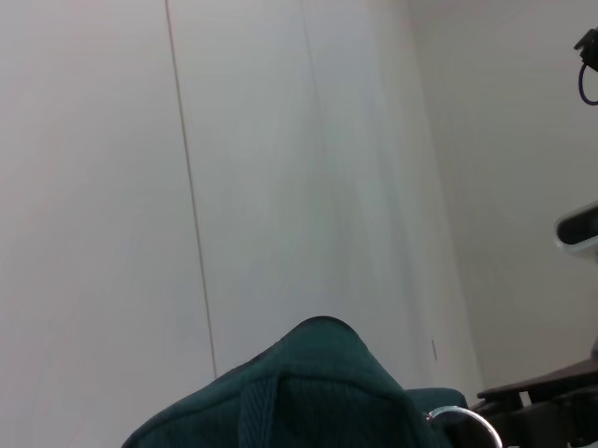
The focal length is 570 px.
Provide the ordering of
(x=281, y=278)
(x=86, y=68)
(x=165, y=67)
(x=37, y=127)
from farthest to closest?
(x=281, y=278) > (x=165, y=67) > (x=86, y=68) > (x=37, y=127)

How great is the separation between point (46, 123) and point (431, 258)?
1.004 metres

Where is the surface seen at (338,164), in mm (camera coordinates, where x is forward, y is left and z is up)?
(967, -78, 106)

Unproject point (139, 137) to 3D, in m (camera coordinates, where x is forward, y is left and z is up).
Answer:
(0.568, 0.152, 0.089)

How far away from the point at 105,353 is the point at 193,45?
15.00 inches

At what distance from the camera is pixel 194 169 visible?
632mm

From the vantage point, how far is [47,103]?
19.00 inches

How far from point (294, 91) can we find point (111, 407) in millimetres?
564

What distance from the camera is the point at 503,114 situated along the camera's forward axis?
1491mm

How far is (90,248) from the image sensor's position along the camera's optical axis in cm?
48.8

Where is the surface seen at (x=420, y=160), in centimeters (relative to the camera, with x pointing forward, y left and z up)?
(139.9, -31.2, 16.4)

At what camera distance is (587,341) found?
4.537ft

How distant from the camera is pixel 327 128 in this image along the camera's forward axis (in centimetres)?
96.0

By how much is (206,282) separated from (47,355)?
0.201m

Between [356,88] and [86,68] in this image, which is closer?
[86,68]

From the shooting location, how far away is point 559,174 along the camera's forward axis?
4.684 ft

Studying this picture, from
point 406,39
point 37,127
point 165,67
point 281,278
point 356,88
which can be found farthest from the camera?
point 406,39

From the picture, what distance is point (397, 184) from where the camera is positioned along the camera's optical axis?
3.993ft

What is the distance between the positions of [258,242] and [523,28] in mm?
1130

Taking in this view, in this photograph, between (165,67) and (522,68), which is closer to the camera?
(165,67)

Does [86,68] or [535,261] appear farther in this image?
[535,261]

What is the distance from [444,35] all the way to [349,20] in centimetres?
51.4

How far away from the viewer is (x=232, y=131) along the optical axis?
0.710m
